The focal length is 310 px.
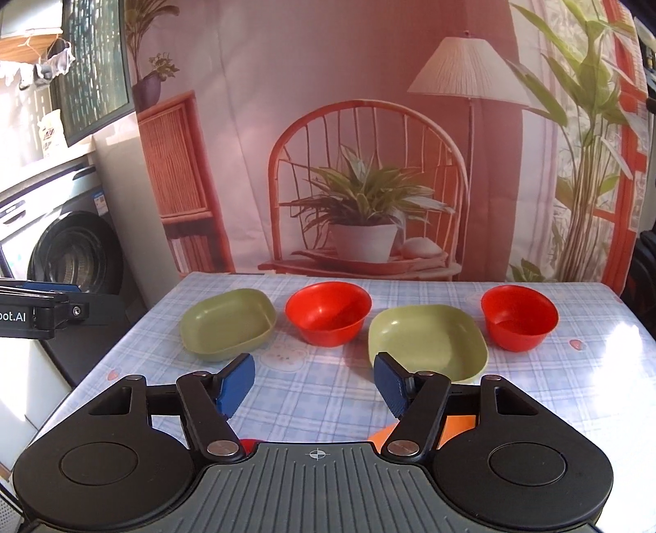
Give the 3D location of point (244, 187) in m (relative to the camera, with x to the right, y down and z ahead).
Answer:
(-0.154, -0.219, 0.650)

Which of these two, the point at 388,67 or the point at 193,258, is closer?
the point at 388,67

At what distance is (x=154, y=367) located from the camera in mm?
420

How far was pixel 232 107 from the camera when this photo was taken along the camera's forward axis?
21.61 inches

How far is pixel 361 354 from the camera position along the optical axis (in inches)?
15.85

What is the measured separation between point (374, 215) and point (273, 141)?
25.9cm

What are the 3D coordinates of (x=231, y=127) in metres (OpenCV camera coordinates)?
(-0.177, -0.338, 0.575)

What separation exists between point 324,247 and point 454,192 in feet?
1.011

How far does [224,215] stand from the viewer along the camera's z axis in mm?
694

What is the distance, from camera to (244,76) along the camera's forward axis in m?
0.507

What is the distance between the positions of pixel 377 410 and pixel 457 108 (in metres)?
0.524

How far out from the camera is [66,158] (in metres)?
0.960

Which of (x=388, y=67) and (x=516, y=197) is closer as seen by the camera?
(x=388, y=67)

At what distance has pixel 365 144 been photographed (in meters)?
0.540

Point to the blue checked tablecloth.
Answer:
(533, 394)

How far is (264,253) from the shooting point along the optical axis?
2.418 feet

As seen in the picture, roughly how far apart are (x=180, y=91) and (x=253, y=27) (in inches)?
8.65

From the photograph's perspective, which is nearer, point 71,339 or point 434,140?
point 434,140
